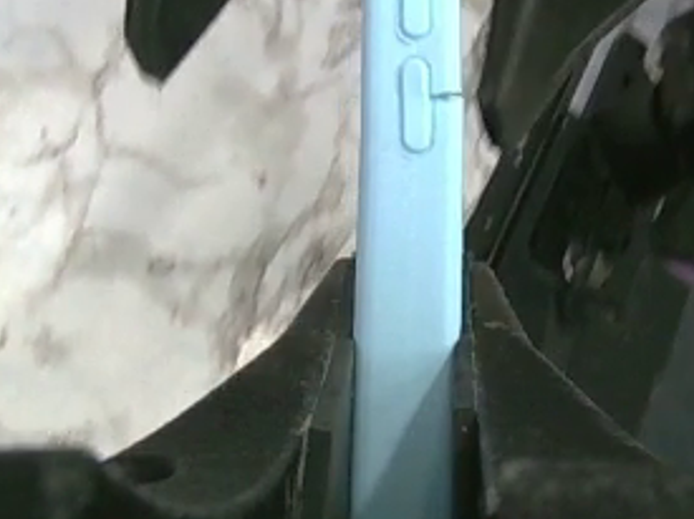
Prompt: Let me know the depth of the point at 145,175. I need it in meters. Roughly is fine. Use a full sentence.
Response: The camera is separated from the point at 145,175 by 0.47 meters.

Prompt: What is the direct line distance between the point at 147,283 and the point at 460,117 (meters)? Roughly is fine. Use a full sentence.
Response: As the crow flies, the point at 147,283 to the point at 460,117 is 0.36 meters.

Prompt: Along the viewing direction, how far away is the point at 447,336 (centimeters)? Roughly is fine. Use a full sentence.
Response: In camera coordinates, the point at 447,336 has a depth of 11 centimeters.

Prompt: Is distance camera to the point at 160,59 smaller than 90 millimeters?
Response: no

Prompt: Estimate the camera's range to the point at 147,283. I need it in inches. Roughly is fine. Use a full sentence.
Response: The distance between the lens and the point at 147,283 is 18 inches.

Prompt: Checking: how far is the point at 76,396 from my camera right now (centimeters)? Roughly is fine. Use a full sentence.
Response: The depth of the point at 76,396 is 43 centimeters.

